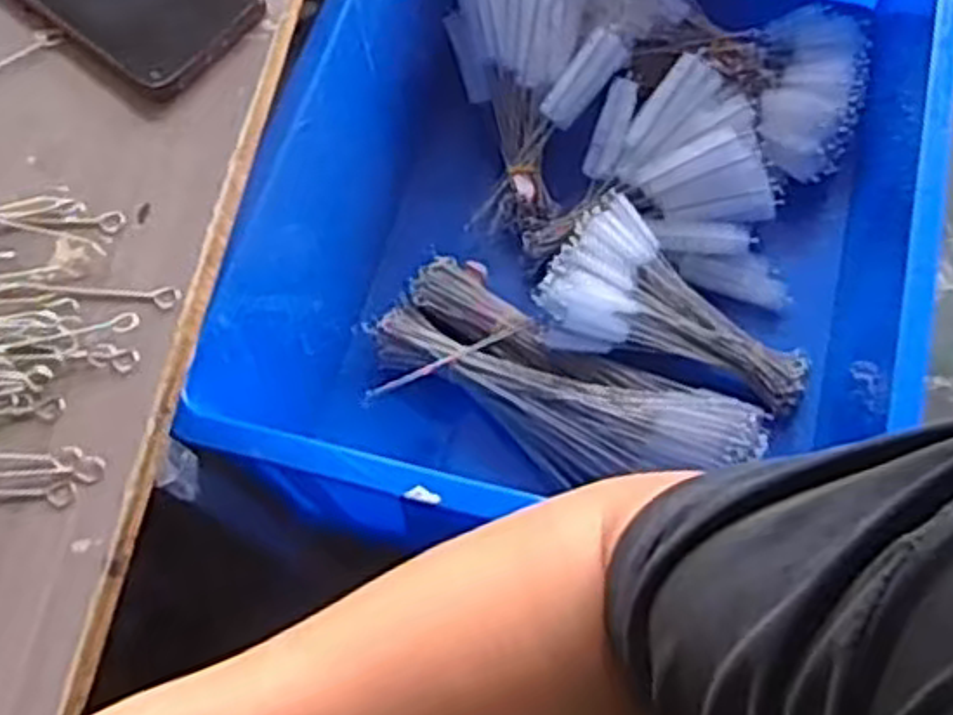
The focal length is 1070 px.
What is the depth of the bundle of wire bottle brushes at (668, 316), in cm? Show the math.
Edges: (578, 219), (790, 412)
Real span ≈ 21.9 cm
Apparent span = sqrt((790 - 578)^2 + (412 - 219)^2) = 287 px
Distance from the camera = focal length * real span / apparent span = 1070 * 21.9 / 287 = 81.6 cm
